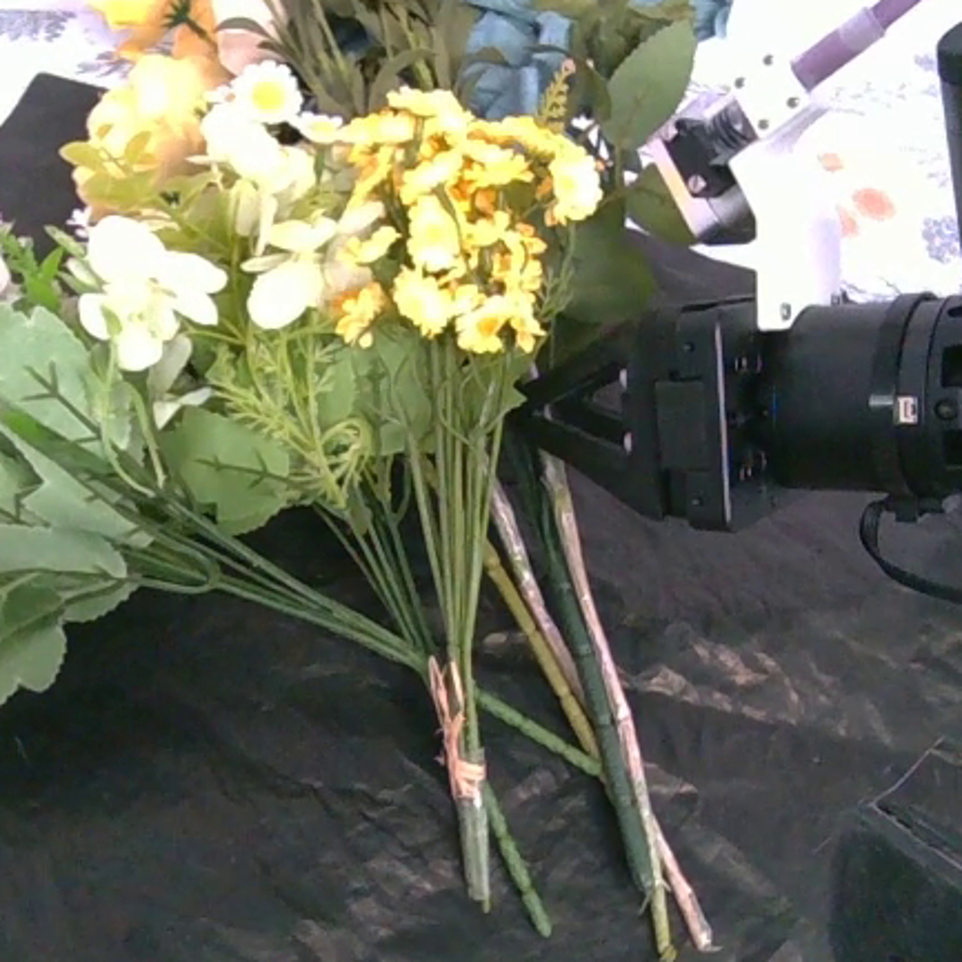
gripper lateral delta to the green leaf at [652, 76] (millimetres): 110 to the right
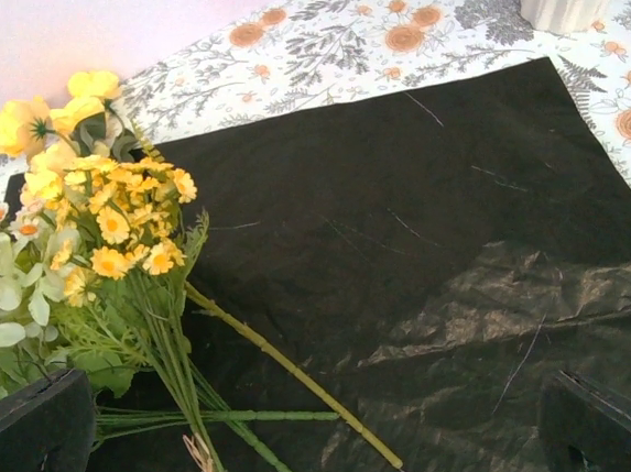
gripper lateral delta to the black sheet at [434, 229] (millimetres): 96 to the right
